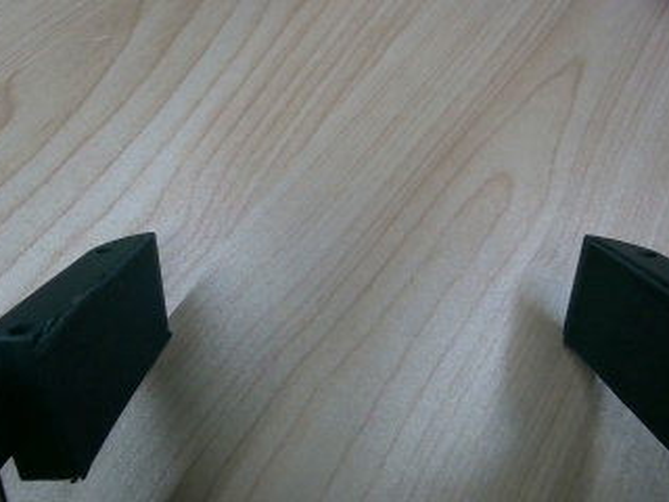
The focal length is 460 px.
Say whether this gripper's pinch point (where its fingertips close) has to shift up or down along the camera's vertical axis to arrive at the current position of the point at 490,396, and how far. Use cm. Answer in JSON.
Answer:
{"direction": "down", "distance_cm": 2.2}

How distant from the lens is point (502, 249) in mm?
108

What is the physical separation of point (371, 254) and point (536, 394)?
0.151 ft

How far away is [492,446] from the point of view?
0.294ft

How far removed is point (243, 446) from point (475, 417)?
47 millimetres

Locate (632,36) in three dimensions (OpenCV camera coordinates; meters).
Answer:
(0.091, -0.066, 0.139)

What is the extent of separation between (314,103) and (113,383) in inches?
3.47

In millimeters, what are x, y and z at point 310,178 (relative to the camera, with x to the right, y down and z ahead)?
(-6, -18, 116)

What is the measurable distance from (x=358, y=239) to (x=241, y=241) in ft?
0.09

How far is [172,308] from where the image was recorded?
101 mm

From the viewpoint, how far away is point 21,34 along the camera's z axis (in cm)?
13.7

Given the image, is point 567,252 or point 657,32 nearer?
point 567,252

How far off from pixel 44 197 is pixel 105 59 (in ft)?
0.16

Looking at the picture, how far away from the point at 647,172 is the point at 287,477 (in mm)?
115

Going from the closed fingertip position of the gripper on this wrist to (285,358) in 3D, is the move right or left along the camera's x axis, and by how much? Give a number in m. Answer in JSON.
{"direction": "left", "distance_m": 0.018}

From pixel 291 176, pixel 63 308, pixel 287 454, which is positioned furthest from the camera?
pixel 291 176

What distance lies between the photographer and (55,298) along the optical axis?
0.07 metres

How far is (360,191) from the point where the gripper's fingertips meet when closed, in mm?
23

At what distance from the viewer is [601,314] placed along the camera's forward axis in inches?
3.20

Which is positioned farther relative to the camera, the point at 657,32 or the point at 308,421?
the point at 657,32

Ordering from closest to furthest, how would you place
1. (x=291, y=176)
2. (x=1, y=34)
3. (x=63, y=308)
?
(x=63, y=308) → (x=291, y=176) → (x=1, y=34)

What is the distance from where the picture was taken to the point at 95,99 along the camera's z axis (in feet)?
0.41

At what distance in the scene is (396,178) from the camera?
0.12m

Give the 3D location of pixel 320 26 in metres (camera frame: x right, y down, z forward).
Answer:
(-0.004, -0.069, 0.139)

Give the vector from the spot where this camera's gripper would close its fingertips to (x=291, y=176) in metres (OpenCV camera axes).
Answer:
(-0.019, -0.027, 0.003)

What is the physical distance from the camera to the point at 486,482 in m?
0.09
